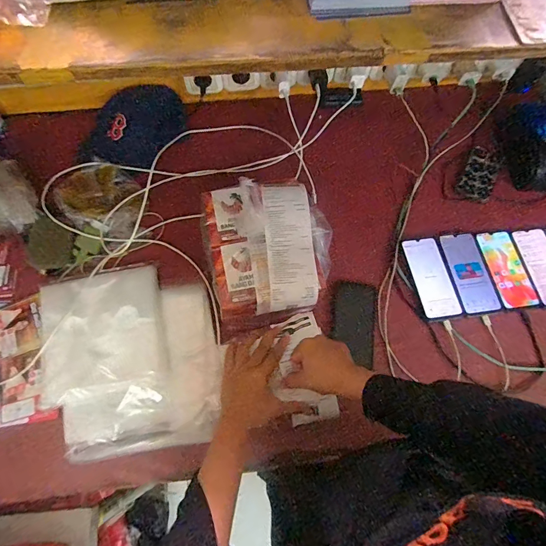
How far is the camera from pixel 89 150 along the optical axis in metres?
0.84

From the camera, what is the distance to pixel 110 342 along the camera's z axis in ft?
2.04

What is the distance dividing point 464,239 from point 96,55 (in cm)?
71.6

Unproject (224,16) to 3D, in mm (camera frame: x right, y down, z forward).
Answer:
(-51, -264, 353)

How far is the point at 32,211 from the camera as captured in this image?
664 mm

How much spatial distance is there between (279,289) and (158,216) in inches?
13.16

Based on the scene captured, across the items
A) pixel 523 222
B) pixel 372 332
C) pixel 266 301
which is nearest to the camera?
pixel 266 301

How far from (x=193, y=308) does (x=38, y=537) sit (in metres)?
0.42

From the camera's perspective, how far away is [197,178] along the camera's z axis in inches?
30.76

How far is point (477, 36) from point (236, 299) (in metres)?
0.45

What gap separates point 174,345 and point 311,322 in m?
0.24

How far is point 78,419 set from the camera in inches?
23.24

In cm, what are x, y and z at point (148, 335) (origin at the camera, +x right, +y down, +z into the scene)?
(-22.2, 10.8, 63.5)

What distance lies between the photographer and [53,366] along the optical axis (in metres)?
0.60

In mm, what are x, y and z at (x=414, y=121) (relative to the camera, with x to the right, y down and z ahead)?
(312, -338, 790)

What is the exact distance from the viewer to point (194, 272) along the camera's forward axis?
2.270ft

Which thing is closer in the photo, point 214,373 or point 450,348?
point 214,373

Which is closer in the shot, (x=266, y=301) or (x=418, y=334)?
(x=266, y=301)

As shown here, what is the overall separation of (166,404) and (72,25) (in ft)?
1.76

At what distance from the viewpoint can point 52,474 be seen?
59.6cm

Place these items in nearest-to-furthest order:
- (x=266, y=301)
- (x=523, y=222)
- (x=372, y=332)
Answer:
1. (x=266, y=301)
2. (x=372, y=332)
3. (x=523, y=222)

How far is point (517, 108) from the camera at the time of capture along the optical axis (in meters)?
0.80

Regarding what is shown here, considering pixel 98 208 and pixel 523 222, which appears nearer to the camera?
pixel 98 208
